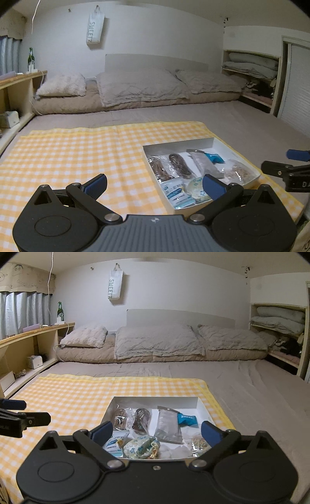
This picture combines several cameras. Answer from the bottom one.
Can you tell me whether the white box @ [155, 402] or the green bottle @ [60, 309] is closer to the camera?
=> Closer: the white box
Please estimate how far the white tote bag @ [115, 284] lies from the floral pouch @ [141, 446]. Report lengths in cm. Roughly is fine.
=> Roughly 131cm.
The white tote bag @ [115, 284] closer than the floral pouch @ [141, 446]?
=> no
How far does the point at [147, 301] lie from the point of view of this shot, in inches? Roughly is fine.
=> 47in, roughly.
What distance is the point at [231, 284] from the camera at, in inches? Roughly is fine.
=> Close to 45in.
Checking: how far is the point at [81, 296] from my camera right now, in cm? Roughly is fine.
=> Maybe 109cm.
